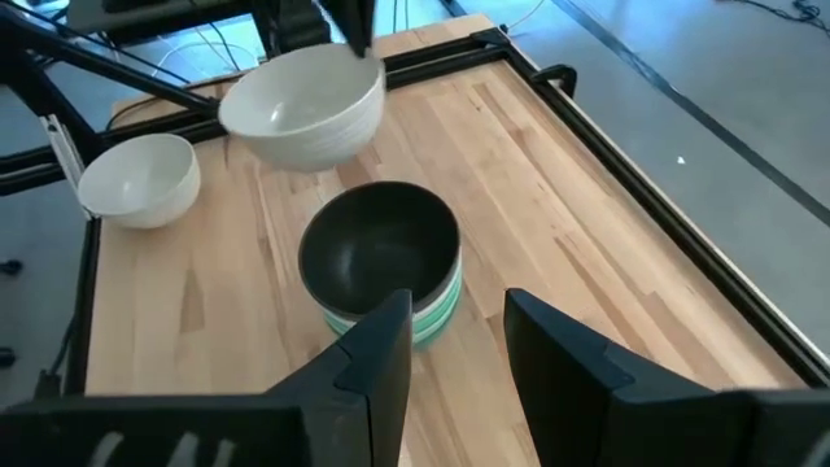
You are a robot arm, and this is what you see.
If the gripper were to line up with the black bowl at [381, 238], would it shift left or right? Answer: Left
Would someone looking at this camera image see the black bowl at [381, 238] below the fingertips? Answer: No
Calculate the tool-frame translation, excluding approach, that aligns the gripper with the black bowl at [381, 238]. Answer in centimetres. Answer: Left: 5.5 cm, then down: 10.7 cm
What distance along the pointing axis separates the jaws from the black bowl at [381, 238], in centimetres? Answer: Approximately 32.8 cm
